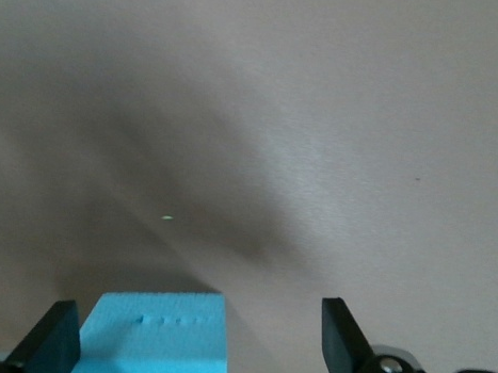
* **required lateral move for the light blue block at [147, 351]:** left
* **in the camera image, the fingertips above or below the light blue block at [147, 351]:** above
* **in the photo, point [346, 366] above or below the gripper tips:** below
